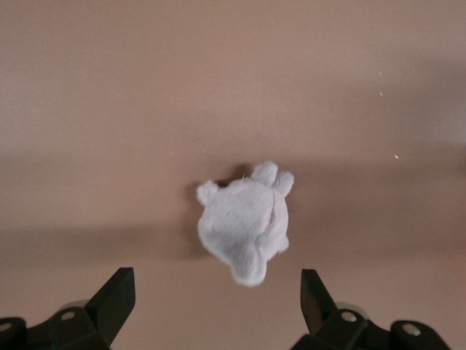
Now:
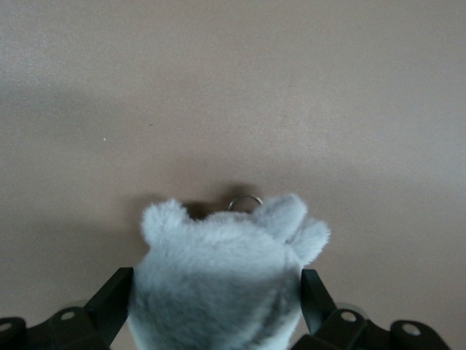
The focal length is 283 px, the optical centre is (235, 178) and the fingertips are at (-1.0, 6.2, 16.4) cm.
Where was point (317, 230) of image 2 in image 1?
[286, 177]
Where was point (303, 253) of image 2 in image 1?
[282, 190]
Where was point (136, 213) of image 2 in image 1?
[191, 192]
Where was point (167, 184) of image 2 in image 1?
[206, 172]
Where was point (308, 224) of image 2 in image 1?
[281, 175]
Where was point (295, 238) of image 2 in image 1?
[276, 183]
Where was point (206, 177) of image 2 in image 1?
[224, 164]
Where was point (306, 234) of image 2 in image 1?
[281, 180]
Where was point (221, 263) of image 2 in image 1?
[243, 201]
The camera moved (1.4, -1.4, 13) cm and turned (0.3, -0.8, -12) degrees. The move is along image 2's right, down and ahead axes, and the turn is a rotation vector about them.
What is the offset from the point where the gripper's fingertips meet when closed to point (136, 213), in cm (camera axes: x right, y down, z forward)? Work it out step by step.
In image 1: (191, 192)
Lens distortion: small
Without the rotation = (191, 192) rotated by (-0.3, 0.8, 12) degrees = (193, 184)
Parallax in x = 193 - 136 = 57 px
Pixels from centre = 193 - 235 = -42 px
Depth = (focal length * move right - pixels from centre * move ahead) / parallax = (283 * 1.4 - (-42) * 13) / 57 = (396.2 - (-546)) / 57 = 942.2 / 57 = 16.5 cm
Right of the camera = (x - centre x) * depth / focal length = (136 - 235) * 16.5 / 283 = -5.8 cm
Down from the camera = (y - centre y) * depth / focal length = (213 - 178) * 16.5 / 283 = 2.0 cm
From the fingertips = (right, down, depth) - fingertips = (-5.8, 2.0, 16.5) - (-1.0, 6.2, 16.4) = (-4.8, -4.2, 0.1) cm
If I closed now, would that point be between the fingertips? no
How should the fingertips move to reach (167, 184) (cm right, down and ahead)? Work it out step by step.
In image 1: (206, 172)
Lens distortion: small
Without the rotation = (206, 172) rotated by (-0.3, 0.8, 12) degrees = (212, 168)
Parallax in x = 212 - 167 = 45 px
Pixels from centre = 212 - 235 = -23 px
Depth = (focal length * move right - pixels from centre * move ahead) / parallax = (283 * 1.4 - (-23) * 13) / 45 = (396.2 - (-299)) / 45 = 695.2 / 45 = 15.4 cm
Right of the camera = (x - centre x) * depth / focal length = (167 - 235) * 15.4 / 283 = -3.7 cm
Down from the camera = (y - centre y) * depth / focal length = (184 - 178) * 15.4 / 283 = 0.3 cm
From the fingertips = (right, down, depth) - fingertips = (-3.7, 0.3, 15.4) - (-1.0, 6.2, 16.4) = (-2.7, -5.9, -1.0) cm
If I closed now, would that point be between the fingertips? no
